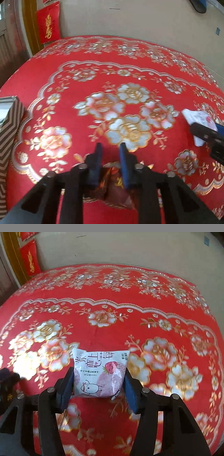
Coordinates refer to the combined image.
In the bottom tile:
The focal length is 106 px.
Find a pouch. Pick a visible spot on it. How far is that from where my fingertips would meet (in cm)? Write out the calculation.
Where the fingertips would meet: pixel (98, 374), depth ~ 12.9 cm
Pouch: pixel (100, 374), depth ~ 10.3 cm
Forward = object depth - fingertip depth = 10.3 - 12.9 = -2.6 cm
Right of the fingertips ~ 0.1 cm
Down from the fingertips ~ -0.7 cm
Distance = sqrt(forward**2 + right**2 + down**2) = sqrt((-2.6)**2 + 0.1**2 + (-0.7)**2) = 2.7 cm
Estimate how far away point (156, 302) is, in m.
0.20
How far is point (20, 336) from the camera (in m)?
0.19
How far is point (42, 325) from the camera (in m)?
0.19
